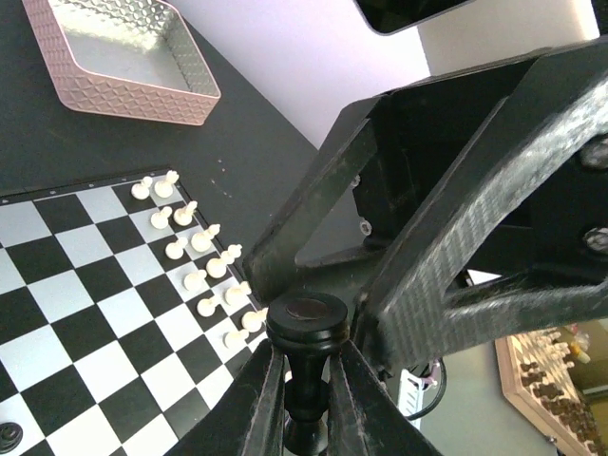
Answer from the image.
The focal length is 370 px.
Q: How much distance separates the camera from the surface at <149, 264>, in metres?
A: Approx. 0.321 m
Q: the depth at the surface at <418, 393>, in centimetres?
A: Approx. 49.3 cm
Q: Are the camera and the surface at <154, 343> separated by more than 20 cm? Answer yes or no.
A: Yes
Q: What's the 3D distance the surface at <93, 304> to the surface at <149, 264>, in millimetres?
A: Approx. 58 mm
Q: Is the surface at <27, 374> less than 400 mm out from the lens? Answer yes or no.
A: Yes
